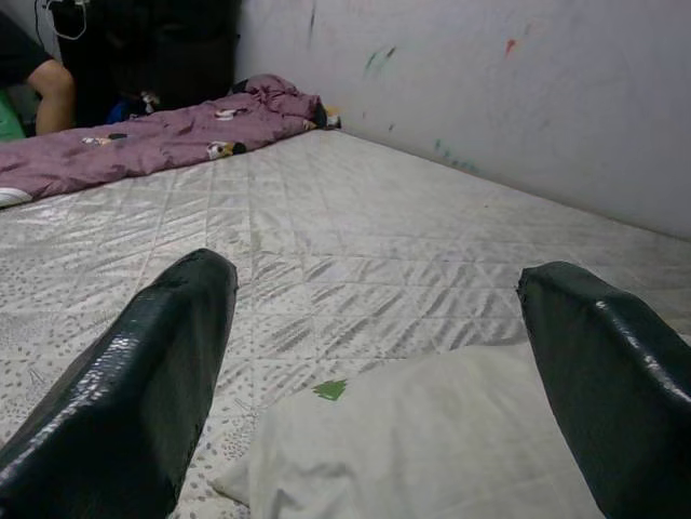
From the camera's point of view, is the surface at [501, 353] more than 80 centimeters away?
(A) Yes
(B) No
(B)
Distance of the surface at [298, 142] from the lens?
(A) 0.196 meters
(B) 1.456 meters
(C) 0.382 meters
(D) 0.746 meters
(B)
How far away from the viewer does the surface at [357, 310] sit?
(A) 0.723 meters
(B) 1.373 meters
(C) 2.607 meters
(A)
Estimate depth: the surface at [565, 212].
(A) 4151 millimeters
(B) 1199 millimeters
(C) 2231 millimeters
(B)
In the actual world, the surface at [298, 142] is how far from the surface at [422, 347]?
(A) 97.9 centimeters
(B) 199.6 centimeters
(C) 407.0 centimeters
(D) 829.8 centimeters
(A)
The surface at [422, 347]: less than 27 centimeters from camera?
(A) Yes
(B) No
(B)
